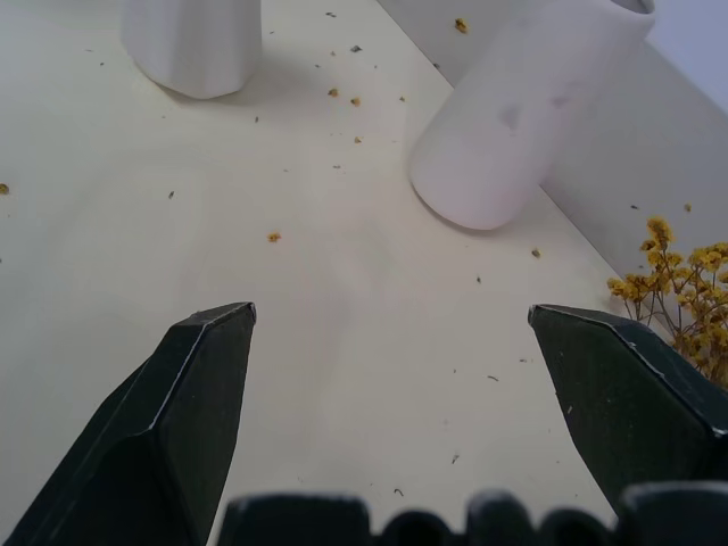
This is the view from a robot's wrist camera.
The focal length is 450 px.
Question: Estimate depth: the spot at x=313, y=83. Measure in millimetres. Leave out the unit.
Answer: 371

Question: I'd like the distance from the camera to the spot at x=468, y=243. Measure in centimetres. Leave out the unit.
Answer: 33.6

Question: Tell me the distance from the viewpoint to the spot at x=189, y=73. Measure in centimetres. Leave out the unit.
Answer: 26.7

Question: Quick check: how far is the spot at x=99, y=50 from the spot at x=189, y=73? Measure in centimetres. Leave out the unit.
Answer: 9.0

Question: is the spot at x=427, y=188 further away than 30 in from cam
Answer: no

